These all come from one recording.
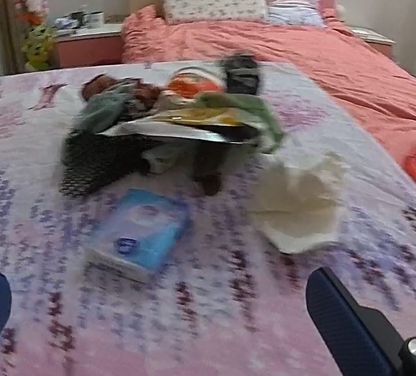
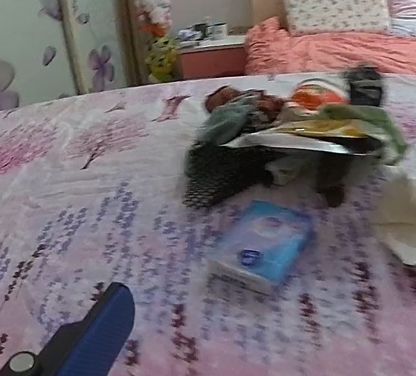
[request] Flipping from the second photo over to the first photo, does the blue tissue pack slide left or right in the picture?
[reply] Left.
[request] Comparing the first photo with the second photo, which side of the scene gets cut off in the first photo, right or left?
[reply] Left.
